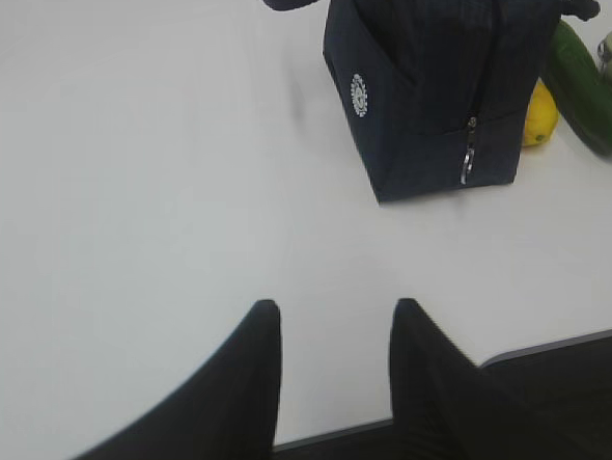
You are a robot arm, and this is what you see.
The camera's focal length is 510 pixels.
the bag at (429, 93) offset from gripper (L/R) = 66mm right
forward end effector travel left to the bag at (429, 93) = 252mm
